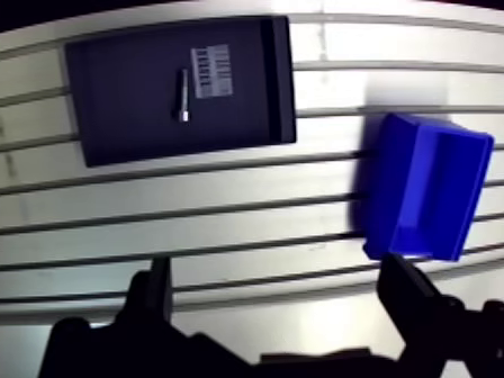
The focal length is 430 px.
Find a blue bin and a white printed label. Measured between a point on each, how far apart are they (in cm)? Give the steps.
Blue bin: at (433, 154), depth ≈ 45.1 cm
White printed label: at (210, 57), depth ≈ 39.7 cm
Gap across the image ≈ 27.5 cm
Depth gap = 45.1 − 39.7 = 5.4 cm
Straight-line distance = √(gap across the image² + depth gap²) = √(27.5² + 5.4²) = 28.0 cm
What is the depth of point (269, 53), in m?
0.387
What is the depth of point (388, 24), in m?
0.389
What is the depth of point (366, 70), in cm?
41.0
